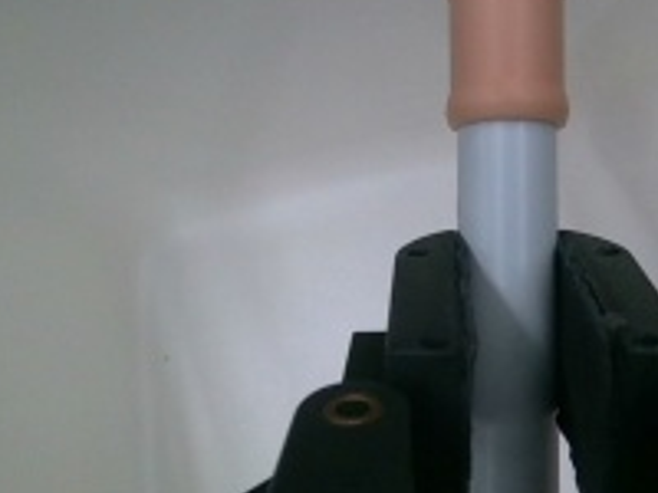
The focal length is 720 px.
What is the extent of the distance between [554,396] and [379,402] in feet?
0.11

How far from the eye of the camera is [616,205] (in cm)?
25.4

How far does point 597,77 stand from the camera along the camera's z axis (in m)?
0.24

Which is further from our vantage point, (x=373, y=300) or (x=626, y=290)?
(x=373, y=300)

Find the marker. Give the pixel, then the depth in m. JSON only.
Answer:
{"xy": [508, 175], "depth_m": 0.090}

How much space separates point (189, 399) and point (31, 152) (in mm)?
100

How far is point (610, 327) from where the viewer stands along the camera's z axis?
0.07m

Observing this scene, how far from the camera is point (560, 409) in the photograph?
8.9 centimetres

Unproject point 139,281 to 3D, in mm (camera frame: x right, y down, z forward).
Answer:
(-70, 13, 286)

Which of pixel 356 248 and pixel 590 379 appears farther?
pixel 356 248

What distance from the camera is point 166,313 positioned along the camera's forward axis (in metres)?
0.28

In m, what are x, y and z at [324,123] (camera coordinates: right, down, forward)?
(-0.001, -0.044, 0.256)

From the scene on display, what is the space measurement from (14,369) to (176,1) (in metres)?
0.12

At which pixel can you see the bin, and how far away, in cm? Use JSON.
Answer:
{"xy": [159, 60], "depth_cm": 21.8}

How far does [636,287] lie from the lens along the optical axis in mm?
79

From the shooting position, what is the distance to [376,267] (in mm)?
272

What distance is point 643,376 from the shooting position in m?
0.07

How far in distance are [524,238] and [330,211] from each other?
0.633 feet

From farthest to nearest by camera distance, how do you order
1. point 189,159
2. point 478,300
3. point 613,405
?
point 189,159, point 478,300, point 613,405
